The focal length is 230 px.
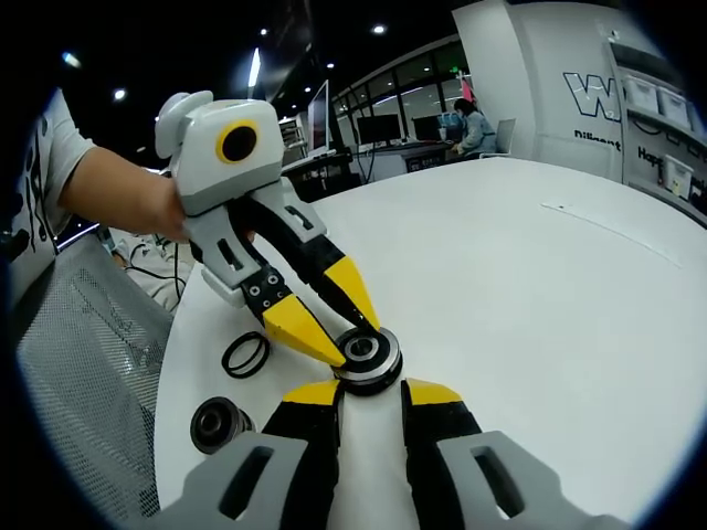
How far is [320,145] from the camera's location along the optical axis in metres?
0.671

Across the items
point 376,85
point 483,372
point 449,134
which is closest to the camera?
point 483,372

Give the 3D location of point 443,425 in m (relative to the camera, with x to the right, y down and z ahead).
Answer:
(0.027, 0.052, 0.064)

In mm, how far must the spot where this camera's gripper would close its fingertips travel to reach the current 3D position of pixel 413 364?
28

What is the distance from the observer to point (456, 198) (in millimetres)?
389

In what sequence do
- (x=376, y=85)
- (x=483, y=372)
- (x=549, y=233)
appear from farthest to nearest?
(x=376, y=85)
(x=549, y=233)
(x=483, y=372)

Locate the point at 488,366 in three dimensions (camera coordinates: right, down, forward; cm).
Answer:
(7.4, 5.6, 11.7)

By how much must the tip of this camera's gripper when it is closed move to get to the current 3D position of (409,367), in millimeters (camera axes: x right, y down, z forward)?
(23, -4, 7)

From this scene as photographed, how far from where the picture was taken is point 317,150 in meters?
0.710

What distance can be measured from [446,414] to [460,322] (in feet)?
0.305

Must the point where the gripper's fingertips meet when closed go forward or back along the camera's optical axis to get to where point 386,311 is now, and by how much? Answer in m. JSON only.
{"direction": "forward", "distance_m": 0.055}

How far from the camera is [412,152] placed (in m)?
1.758

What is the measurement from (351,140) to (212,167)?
418.6cm

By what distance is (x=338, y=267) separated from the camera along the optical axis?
0.138 metres

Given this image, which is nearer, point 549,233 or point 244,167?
point 244,167

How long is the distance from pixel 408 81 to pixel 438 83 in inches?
22.66

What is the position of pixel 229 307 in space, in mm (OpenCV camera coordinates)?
(-153, 41, 233)

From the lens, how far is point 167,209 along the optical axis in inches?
4.94

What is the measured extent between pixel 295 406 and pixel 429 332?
0.346ft

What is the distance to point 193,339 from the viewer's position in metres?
0.194

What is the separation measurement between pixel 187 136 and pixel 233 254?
0.076 metres

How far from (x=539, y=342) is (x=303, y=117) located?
15.893 ft

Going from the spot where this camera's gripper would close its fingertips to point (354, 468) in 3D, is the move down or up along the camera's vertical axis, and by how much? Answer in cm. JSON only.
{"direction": "down", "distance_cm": 3.4}

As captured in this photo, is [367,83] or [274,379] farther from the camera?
[367,83]

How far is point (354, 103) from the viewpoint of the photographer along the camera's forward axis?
366.8cm

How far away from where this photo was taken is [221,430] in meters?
0.089

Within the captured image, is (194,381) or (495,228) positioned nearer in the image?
(194,381)
